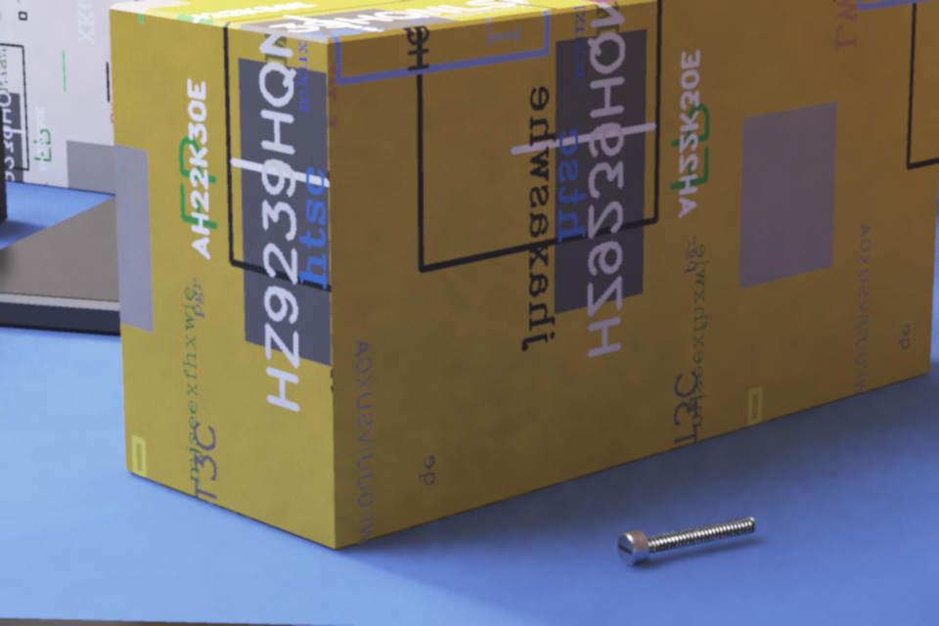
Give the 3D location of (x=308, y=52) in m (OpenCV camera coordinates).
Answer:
(-0.026, -0.043, 0.425)

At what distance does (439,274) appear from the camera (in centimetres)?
44.8

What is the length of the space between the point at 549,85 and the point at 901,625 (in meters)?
0.116

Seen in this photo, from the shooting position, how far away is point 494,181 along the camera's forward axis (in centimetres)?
45.3

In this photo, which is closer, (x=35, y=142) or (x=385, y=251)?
(x=385, y=251)

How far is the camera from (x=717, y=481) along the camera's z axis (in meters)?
0.481

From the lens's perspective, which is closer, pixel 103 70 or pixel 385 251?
pixel 385 251

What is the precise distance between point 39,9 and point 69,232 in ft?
0.359

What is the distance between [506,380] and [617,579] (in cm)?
5.0

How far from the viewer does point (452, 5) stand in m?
0.461

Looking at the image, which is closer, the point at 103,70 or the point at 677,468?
the point at 677,468

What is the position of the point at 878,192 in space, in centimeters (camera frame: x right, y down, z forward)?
(8.4, -2.5, 52.8)

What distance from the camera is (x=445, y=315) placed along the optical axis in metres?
0.450

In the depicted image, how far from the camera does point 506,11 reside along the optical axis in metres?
0.453

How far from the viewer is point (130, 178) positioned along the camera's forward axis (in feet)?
1.537

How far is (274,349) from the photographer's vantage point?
445 millimetres

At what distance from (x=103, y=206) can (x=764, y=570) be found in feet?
0.980
